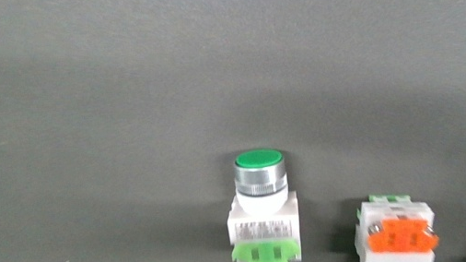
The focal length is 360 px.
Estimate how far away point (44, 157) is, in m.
0.20
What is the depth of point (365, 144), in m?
0.20
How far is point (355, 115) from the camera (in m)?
0.19
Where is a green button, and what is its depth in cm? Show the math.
Location: (257, 157)
Edge pixels: (235, 160), (281, 157)
Apparent size = sqrt((281 - 235)**2 + (160 - 157)**2) = 46 px
Physical size ~ 2.4 cm
Distance from the camera = focal length * physical size / apparent size = 360 * 2.4 / 46 = 18.8 cm
